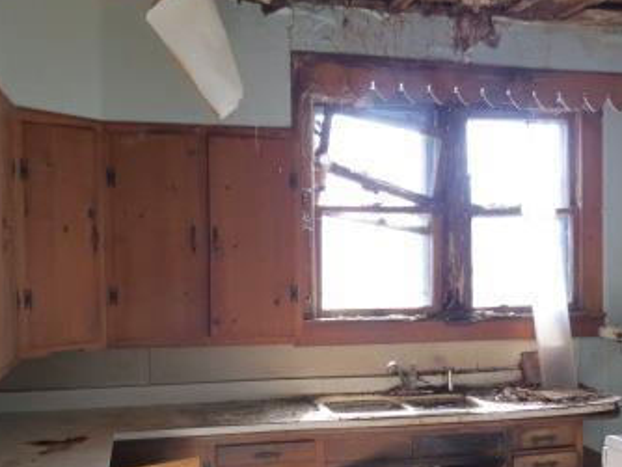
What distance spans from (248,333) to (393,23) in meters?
1.71

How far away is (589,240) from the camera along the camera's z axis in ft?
14.6

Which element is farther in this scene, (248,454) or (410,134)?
(410,134)

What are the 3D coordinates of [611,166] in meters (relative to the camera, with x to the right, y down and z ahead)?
(1.66, -0.37, 4.50)

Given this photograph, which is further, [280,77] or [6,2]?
[280,77]

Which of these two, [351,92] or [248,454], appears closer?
[248,454]

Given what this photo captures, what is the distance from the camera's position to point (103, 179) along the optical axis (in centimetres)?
382

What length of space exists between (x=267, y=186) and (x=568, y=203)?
169 cm

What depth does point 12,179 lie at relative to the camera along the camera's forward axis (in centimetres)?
323

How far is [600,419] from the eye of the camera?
4009mm

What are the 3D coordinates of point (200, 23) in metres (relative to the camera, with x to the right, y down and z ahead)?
(-0.36, -0.69, 2.86)

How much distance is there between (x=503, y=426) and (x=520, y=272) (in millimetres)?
999

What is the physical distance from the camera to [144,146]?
3915 mm

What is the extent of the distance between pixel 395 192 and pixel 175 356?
1.39m

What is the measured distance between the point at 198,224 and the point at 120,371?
2.61 feet

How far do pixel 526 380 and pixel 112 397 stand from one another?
2.11 metres

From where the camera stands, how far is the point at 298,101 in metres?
4.13

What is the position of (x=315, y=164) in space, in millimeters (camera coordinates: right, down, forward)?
(28, -342, 4230)

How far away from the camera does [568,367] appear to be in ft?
13.8

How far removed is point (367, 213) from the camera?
4.30 metres

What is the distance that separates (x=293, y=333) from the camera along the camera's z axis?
404 cm
